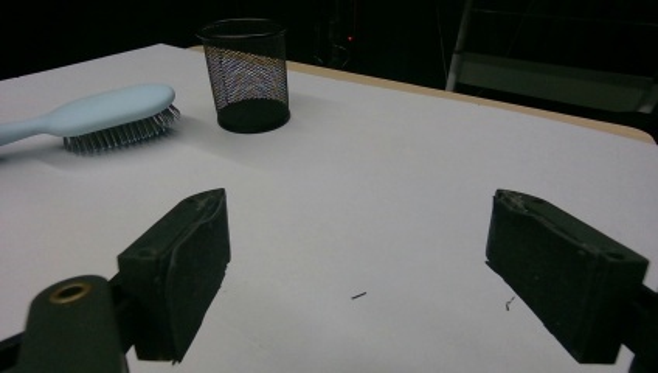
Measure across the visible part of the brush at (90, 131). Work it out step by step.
True size ≈ 5.5 cm
Edge pixels: (82, 99), (96, 153)
Size in pixels = √((96 − 82)² + (153 − 99)²) = 56 px
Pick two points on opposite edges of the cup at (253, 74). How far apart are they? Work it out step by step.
True size ≈ 7.8 cm
Edge pixels: (209, 77), (287, 73)
Size in pixels = √((287 − 209)² + (77 − 73)²) = 78 px
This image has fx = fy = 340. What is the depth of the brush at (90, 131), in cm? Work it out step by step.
Depth = focal length × true size / size in pixels = 340 × 5.5 / 56 = 33.4 cm
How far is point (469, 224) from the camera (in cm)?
24.8
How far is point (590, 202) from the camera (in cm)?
26.8
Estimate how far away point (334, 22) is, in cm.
179.9
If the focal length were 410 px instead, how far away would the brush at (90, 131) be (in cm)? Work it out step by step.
Depth = focal length × true size / size in pixels = 410 × 5.5 / 56 = 40.3 cm
